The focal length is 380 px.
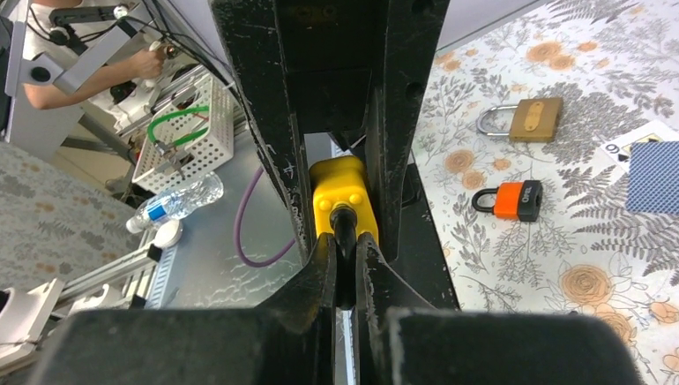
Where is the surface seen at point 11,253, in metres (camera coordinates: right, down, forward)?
(-1.416, 0.265, 1.668)

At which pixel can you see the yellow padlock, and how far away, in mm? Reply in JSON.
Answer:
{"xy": [335, 188], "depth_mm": 156}

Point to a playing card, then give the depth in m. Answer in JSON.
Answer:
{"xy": [673, 164], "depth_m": 0.357}

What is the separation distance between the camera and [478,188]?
0.457 metres

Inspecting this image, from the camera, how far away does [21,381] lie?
732mm

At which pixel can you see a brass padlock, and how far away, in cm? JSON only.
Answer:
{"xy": [528, 119], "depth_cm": 46.0}

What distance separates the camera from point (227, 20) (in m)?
0.120

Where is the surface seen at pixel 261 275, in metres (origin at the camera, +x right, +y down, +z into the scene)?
(-0.113, 0.119, 0.554)

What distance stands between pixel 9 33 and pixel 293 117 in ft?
1.713

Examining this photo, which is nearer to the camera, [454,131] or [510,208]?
[510,208]

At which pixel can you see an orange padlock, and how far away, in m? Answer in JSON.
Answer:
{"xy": [511, 200], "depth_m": 0.399}

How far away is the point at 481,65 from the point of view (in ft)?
1.953

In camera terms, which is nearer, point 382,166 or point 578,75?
point 382,166

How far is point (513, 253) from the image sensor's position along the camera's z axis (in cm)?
38.6

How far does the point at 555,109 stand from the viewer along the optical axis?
17.63 inches

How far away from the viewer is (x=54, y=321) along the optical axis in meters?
0.748

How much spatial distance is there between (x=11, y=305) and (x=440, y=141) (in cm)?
82.1

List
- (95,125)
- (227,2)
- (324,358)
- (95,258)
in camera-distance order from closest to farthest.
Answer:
(324,358)
(227,2)
(95,258)
(95,125)

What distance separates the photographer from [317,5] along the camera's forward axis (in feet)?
0.454

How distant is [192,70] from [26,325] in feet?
2.831

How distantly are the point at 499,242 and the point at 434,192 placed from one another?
112 millimetres
